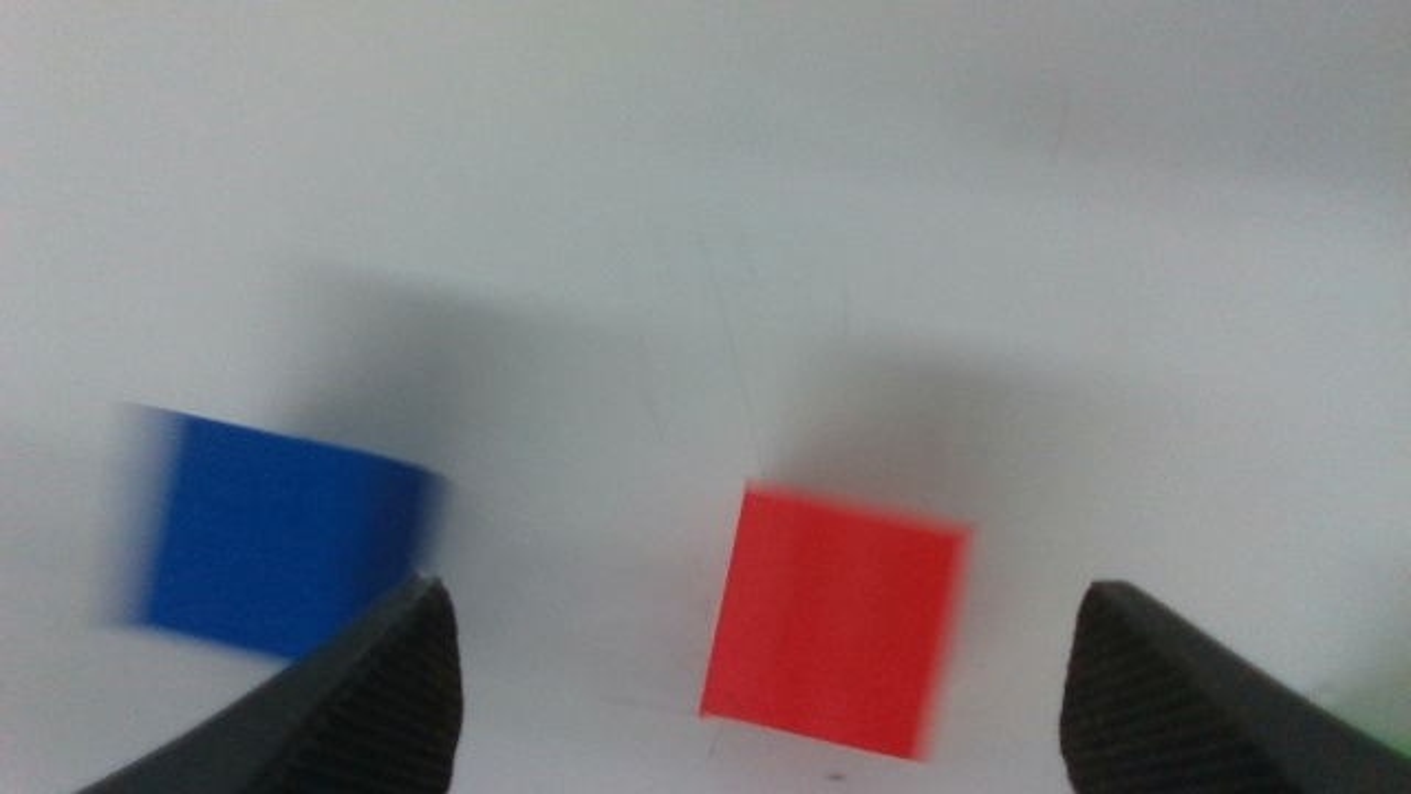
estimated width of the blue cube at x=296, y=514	0.056m
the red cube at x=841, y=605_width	0.047m
